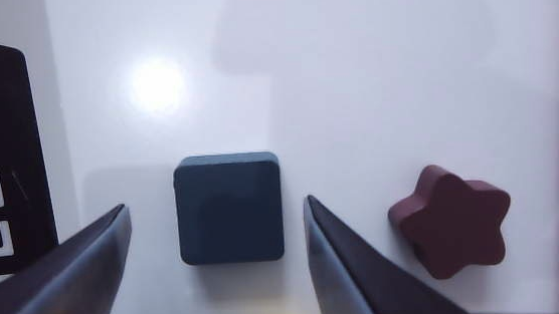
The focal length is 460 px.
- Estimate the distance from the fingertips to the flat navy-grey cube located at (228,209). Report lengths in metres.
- 0.004 m
